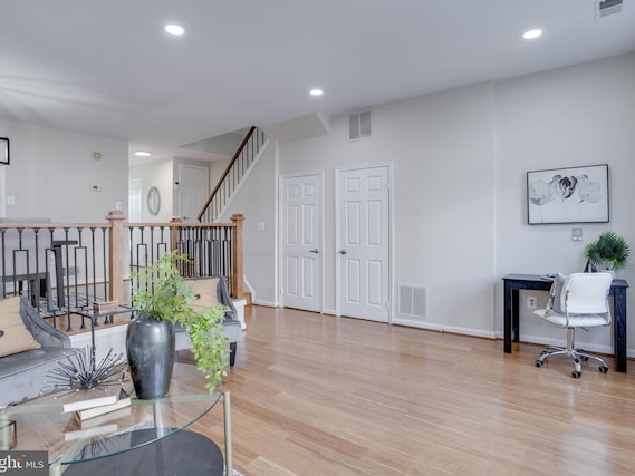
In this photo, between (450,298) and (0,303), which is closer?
(0,303)

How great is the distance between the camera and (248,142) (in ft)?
22.6

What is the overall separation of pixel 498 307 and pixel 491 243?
2.30 ft

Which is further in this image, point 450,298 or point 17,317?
point 450,298

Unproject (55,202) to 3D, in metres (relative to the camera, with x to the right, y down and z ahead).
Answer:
(-4.11, -0.56, 6.25)

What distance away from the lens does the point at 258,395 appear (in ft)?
9.55

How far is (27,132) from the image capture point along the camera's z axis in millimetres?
5934

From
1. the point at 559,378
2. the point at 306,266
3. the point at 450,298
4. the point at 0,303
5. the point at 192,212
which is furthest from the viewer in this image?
the point at 192,212

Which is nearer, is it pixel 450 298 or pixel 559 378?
pixel 559 378

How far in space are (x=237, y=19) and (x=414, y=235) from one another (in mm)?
3047

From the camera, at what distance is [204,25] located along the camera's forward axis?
3088 millimetres

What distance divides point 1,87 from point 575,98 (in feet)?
19.9

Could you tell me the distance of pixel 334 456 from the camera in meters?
2.12

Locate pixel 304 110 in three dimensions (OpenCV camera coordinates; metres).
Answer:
(-0.18, -1.71, 5.26)

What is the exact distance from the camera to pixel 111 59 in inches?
146

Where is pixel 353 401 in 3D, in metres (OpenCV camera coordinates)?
(0.26, 1.17, 2.78)

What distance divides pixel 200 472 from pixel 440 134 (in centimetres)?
418

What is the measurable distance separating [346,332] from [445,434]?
235 cm

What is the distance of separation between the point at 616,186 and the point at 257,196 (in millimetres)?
4732

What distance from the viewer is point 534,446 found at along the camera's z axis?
2170 millimetres

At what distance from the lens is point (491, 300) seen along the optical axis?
4276 mm

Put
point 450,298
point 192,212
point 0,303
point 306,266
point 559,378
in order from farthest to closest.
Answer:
point 192,212, point 306,266, point 450,298, point 559,378, point 0,303

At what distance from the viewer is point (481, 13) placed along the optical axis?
2.91 meters
